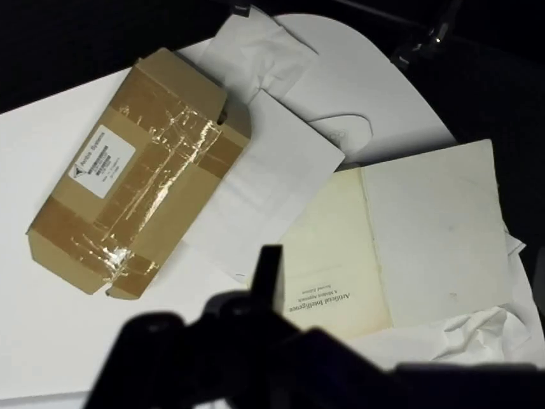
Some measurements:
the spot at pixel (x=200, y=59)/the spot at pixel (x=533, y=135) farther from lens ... the spot at pixel (x=533, y=135)
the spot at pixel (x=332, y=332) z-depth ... 65.8 cm
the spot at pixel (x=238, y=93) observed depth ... 61.7 cm
